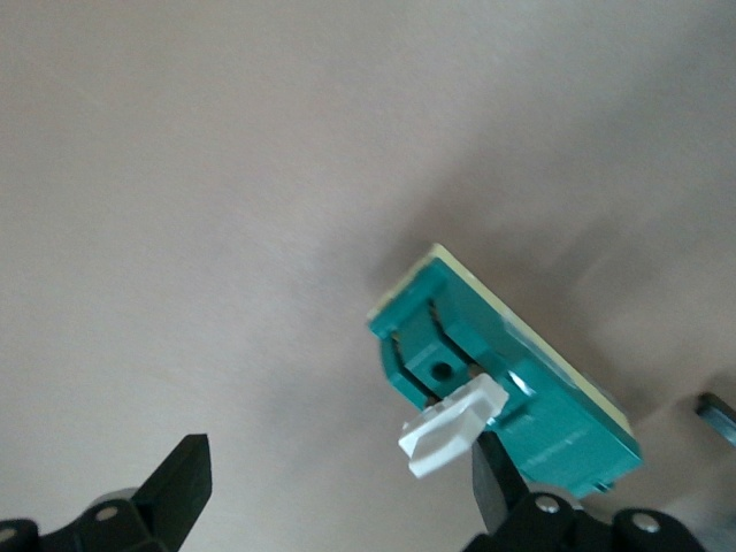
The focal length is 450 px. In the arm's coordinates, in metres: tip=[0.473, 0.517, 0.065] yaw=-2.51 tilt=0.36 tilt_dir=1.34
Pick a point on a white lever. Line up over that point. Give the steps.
White lever: at (445, 430)
Where the gripper would land: (384, 352)
Gap right in the image ≈ 0.037 m
Gap up in the image ≈ 0.012 m, after correcting for the viewing angle (in raw pixels, the point is below the landing spot)
Image right, in the arm's axes = (cos(yaw), sin(yaw)) = (cos(-2.51), sin(-2.51)) = (-0.807, -0.590)
Image up, in the arm's axes = (-sin(yaw), cos(yaw)) = (0.590, -0.807)
Move = gap right · image right + gap up · image up = 0.037 · (-0.807, -0.590) + 0.012 · (0.590, -0.807) = (-0.023, -0.032) m
New position = tip + move = (0.473, 0.517) + (-0.023, -0.032) = (0.450, 0.485) m
Distance to move = √((-0.023)² + (-0.032)²) = 0.039 m
Already lined up (within 0.02 m)? 0.039 ≥ 0.02, so no
